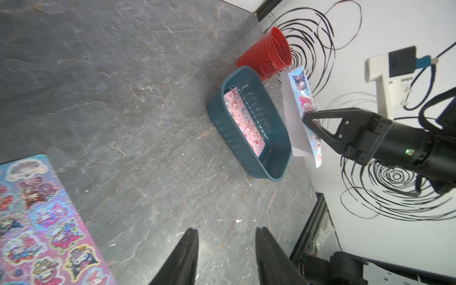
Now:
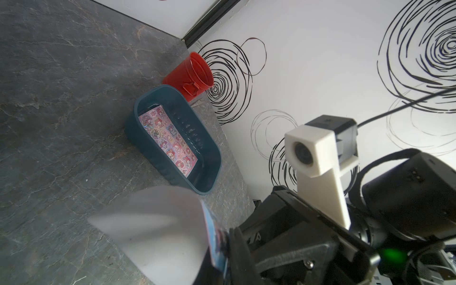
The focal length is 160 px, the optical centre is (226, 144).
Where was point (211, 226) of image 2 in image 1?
moved
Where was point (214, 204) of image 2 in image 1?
[278, 190]
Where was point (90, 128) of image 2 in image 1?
[184, 108]
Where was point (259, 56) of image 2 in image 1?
[350, 23]
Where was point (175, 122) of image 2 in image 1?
[247, 105]
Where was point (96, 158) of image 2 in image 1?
[188, 136]
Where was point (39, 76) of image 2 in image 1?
[151, 63]
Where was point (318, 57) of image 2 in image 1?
out of view
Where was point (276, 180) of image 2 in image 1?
[347, 176]
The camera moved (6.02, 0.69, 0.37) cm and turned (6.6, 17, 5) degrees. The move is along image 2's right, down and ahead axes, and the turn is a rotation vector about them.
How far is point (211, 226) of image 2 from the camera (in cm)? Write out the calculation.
In image 1: it moved, so can't triangulate
Depth by eye ≈ 8.2 cm
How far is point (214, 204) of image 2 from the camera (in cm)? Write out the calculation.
In image 1: (278, 190)
Lens distortion: small
Corrected for the turn = (278, 190) rotated by (-6.6, -17, -5) degrees = (234, 205)
Disparity in x = 234 - 214 = 20 px
Pixels from centre = 234 - 226 = 8 px
Depth = (focal length × move right - pixels from centre × move ahead) / disparity = (160 × 6.02 - 8 × 0.37) / 20 = (963.2 - 2.96) / 20 = 960.24 / 20 = 48.0 cm
